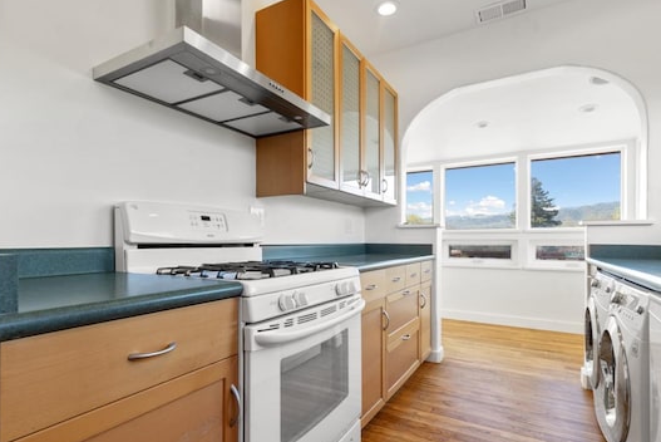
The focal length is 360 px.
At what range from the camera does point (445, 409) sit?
7.13ft

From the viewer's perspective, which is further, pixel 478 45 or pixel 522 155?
pixel 522 155

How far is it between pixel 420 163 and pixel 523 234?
1628 mm

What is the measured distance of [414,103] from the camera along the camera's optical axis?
321cm

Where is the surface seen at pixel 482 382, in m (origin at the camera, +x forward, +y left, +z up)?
(2.62, -1.08, -1.16)

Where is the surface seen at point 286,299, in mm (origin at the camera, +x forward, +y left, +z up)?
(1133, 143, -251)

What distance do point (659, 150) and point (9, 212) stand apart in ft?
11.0

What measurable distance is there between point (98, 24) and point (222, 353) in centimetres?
127

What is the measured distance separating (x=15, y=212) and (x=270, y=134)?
1222mm

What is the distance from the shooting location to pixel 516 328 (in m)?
4.30

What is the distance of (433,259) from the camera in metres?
3.04

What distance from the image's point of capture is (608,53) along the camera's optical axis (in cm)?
260

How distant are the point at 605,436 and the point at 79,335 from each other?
7.39 ft

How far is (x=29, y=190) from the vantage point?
110 centimetres

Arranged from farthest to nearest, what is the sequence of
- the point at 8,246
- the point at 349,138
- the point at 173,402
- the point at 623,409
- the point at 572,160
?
1. the point at 572,160
2. the point at 349,138
3. the point at 623,409
4. the point at 8,246
5. the point at 173,402

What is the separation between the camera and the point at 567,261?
171 inches

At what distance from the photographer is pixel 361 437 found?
1.85 metres

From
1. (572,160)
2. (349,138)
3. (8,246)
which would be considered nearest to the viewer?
(8,246)

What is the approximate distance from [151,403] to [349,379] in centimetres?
93

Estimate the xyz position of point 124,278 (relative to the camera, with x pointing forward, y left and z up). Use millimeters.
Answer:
(1110, 660, -183)

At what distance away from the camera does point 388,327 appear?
6.86 ft

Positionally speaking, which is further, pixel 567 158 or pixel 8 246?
pixel 567 158

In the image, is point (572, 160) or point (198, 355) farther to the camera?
point (572, 160)
